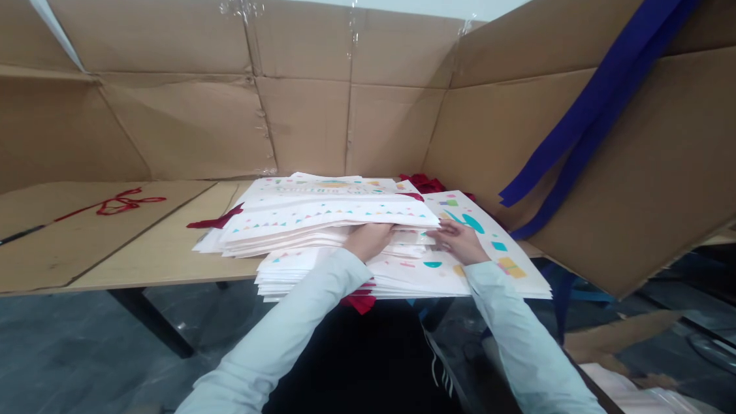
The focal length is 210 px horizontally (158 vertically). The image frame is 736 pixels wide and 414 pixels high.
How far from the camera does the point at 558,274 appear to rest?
546 mm

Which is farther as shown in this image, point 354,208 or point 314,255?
point 354,208

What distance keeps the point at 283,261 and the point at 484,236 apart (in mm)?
426

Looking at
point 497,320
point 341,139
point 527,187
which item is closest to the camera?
point 497,320

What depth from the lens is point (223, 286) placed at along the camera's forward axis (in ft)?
3.335

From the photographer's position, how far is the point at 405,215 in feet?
1.259

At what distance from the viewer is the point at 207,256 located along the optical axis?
1.239ft

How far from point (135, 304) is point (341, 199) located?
2.203ft

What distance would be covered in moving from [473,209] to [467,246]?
9.95 inches

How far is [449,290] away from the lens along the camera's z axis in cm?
37.1

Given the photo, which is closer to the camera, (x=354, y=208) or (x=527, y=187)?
(x=354, y=208)

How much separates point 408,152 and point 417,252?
1.991 ft

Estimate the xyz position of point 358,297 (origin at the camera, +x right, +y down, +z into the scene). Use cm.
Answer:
(-1.7, 19.0, 34.2)

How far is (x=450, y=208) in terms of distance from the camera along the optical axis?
0.609 meters

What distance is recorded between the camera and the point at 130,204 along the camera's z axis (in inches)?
20.06

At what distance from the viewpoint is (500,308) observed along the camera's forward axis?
1.114 ft

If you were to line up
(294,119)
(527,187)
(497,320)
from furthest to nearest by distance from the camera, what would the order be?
(294,119), (527,187), (497,320)

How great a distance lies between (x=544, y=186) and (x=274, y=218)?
58.0 centimetres

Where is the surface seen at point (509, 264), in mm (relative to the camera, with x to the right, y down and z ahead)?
(268, 144, 438)

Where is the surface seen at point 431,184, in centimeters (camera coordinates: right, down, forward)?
(22.9, -11.1, 77.8)

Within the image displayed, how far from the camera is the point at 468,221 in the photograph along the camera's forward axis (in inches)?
21.59

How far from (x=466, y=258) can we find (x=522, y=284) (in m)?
0.118

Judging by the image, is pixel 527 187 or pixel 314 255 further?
pixel 527 187
